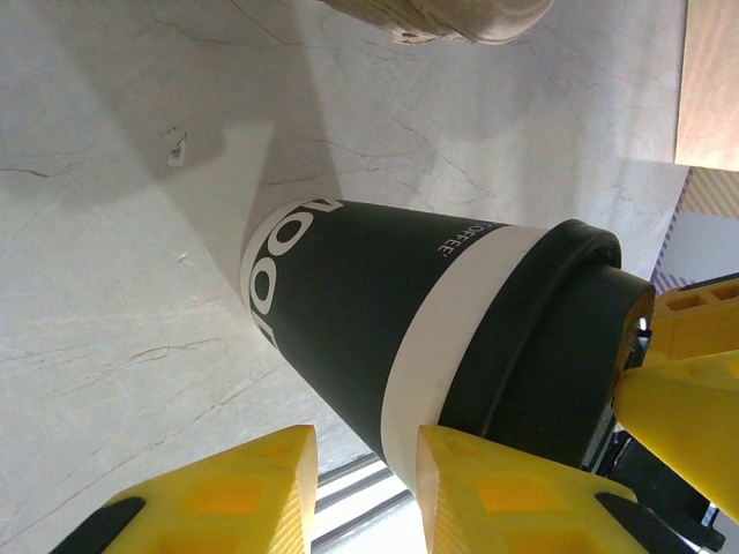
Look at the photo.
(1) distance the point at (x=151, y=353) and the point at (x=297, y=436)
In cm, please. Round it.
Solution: 10 centimeters
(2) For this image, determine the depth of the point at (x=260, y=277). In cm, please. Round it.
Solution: 16 centimeters
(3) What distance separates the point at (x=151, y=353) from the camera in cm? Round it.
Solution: 16 centimeters
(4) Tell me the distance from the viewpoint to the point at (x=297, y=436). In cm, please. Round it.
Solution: 8 centimeters
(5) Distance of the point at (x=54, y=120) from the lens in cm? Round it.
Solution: 12 centimeters
